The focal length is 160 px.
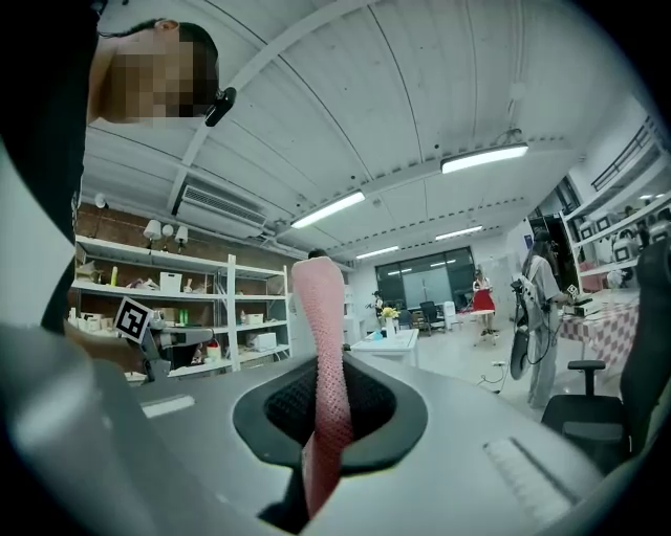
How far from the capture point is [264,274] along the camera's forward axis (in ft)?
8.62

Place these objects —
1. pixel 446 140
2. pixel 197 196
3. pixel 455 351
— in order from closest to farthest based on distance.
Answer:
pixel 446 140 < pixel 197 196 < pixel 455 351

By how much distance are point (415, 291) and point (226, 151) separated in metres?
5.28

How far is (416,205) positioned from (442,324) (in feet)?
11.87

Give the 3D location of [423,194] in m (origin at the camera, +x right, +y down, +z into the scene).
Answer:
(1.512, -1.341, 2.388)

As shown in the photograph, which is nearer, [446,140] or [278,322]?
[446,140]

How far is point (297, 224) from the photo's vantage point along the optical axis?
233.4 cm

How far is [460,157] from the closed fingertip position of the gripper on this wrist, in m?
2.14

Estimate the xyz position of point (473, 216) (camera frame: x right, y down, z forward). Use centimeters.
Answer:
(307.4, -123.8, 278.4)

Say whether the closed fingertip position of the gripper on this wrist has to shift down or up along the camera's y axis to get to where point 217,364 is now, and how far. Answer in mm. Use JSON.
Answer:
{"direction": "down", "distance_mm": 1090}

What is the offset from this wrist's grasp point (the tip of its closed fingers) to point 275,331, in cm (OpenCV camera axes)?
(-108.7, 103.4, 256.6)

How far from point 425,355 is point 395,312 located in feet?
6.14

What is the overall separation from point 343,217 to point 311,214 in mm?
1011

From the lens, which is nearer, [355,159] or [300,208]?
[355,159]

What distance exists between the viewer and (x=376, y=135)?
136.6 centimetres

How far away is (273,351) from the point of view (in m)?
2.17

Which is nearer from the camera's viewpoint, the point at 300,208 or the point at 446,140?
the point at 446,140

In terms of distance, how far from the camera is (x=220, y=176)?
1.57 meters

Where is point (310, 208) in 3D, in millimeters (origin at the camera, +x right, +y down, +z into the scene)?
(-428, -1083, 2613)

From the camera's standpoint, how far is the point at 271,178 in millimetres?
1816

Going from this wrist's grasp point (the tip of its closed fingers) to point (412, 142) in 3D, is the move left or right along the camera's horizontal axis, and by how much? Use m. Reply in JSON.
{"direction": "right", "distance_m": 0.896}

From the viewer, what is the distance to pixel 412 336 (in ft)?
4.98

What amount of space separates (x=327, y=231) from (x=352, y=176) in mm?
1687

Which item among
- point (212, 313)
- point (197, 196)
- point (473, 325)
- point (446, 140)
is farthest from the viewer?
point (473, 325)

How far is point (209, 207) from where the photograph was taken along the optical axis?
171.8cm

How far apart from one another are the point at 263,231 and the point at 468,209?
4332mm

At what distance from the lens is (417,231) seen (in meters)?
3.42
